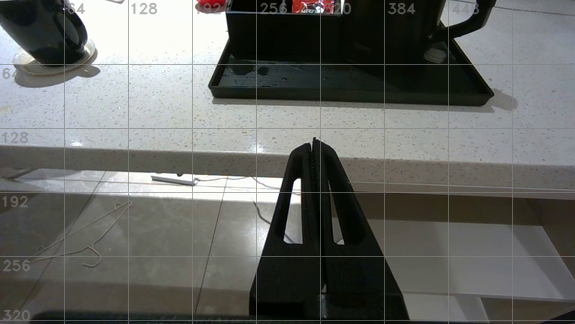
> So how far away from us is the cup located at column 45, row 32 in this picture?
39.2 cm
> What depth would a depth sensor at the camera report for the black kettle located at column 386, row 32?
37.6 cm
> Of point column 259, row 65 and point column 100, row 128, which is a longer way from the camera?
point column 259, row 65
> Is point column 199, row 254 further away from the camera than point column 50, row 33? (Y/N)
Y
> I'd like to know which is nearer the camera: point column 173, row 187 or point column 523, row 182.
point column 523, row 182
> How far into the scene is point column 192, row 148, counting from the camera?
30.4 cm
